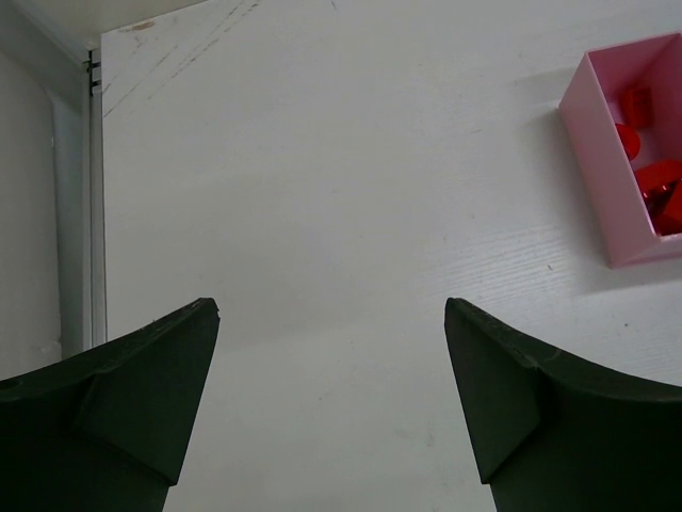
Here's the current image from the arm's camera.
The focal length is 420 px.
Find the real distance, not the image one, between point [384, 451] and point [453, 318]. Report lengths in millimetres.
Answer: 245 mm
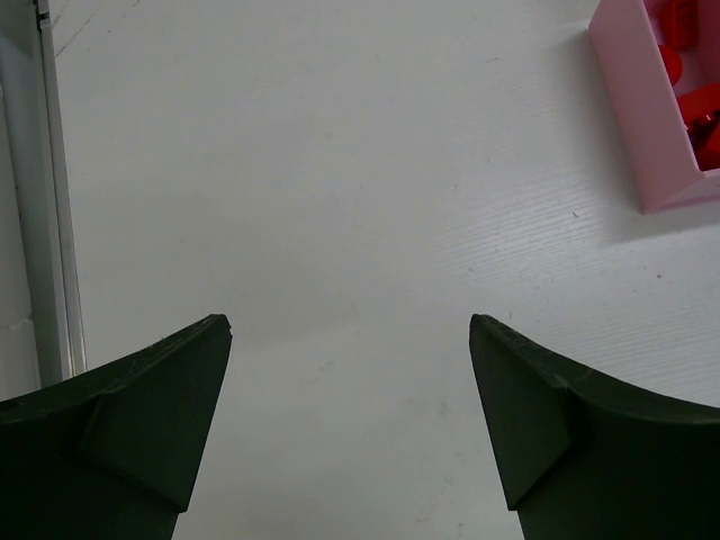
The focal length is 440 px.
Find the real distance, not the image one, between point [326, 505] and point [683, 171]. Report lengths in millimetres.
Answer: 331 mm
